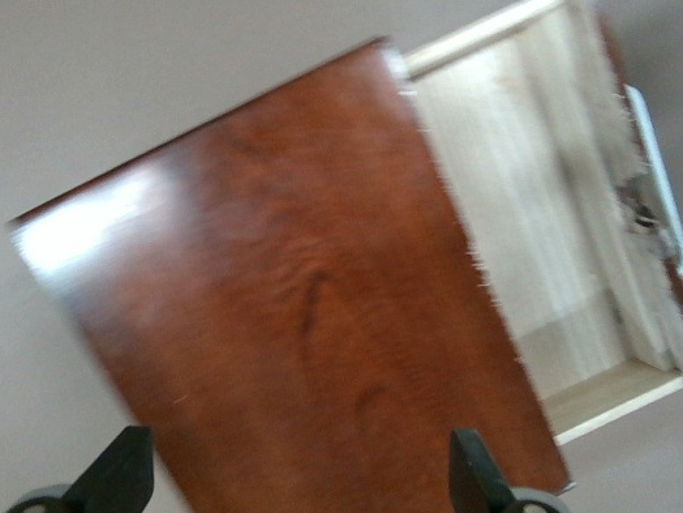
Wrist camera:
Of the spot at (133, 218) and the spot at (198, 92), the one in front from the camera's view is the spot at (133, 218).
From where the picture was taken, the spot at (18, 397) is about 21.4 inches away.
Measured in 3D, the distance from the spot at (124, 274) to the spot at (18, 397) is 13.6 inches.
